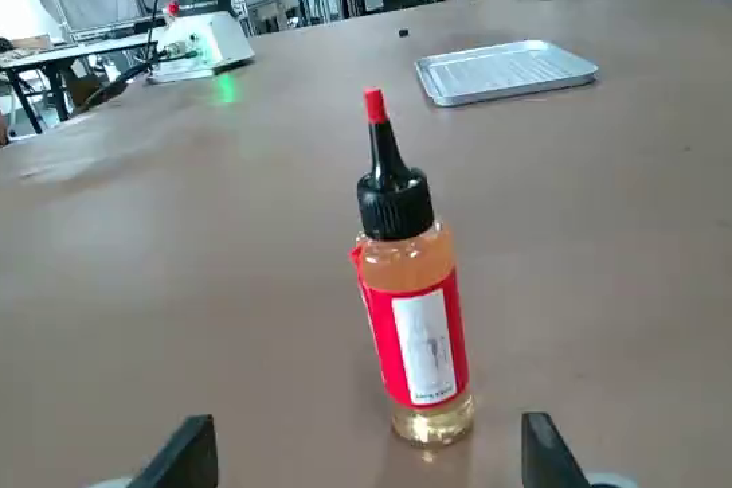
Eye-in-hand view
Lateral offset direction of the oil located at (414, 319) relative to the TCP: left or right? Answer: Right
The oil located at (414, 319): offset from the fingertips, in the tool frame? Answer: Right: 0.012m; up: 0.026m; forward: 0.012m
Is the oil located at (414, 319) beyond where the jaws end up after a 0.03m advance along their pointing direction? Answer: No
